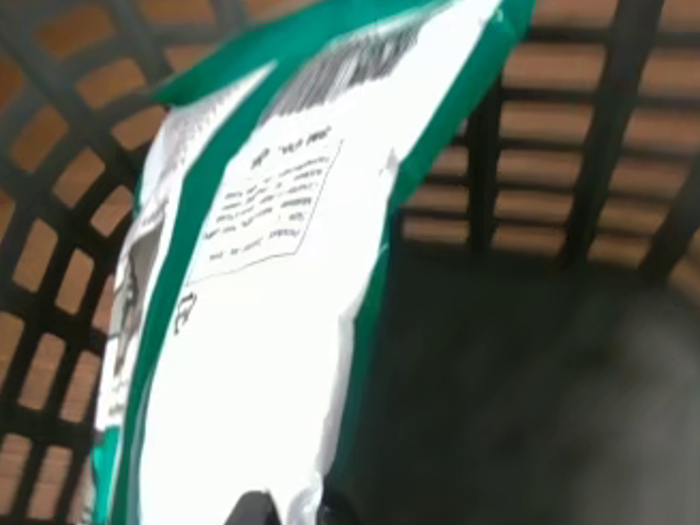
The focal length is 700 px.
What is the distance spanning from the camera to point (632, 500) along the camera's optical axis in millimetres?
243

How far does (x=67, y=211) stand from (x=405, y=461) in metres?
0.15

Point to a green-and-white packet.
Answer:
[251, 303]

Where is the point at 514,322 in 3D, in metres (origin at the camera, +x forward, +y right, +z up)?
(0.274, 0.063, -0.023)

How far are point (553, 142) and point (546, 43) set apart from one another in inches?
1.57

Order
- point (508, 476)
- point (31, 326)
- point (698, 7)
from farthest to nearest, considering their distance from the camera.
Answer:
point (508, 476) > point (31, 326) > point (698, 7)

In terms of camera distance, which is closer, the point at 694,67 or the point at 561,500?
the point at 694,67

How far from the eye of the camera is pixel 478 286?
282mm

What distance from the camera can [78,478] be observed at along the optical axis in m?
0.26

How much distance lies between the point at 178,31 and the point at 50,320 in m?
0.11

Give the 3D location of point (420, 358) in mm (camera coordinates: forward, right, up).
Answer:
(275, 27, -38)

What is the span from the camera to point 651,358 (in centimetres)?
25.9

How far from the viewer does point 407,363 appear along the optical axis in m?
0.28

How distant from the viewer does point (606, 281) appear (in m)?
0.27

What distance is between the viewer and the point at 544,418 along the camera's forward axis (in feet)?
0.85

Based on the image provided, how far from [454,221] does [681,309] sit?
0.286ft

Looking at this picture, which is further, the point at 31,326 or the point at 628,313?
the point at 628,313

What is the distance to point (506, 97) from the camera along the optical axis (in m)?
0.20
